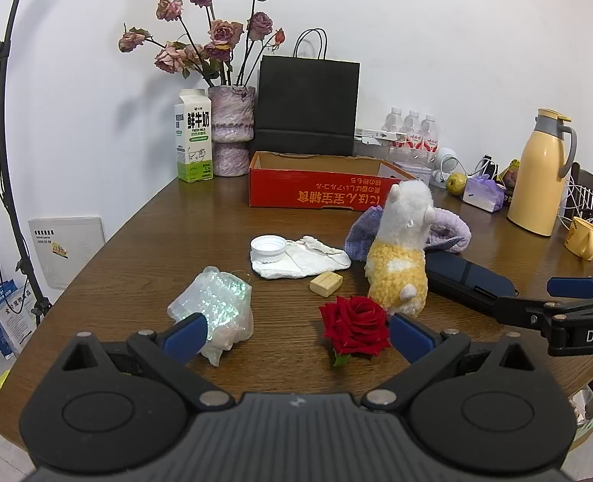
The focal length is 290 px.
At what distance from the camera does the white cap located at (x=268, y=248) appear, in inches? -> Maybe 12.5 inches.
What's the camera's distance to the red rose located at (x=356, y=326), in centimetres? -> Estimated at 20.1 centimetres.
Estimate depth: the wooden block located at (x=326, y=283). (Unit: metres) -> Roughly 0.285 metres from the viewpoint.
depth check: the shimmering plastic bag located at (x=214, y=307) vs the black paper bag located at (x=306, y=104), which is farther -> The black paper bag is deeper.
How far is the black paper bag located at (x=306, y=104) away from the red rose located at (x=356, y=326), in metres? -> My estimate is 0.614 metres.
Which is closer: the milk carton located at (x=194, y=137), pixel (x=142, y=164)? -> That's the milk carton located at (x=194, y=137).
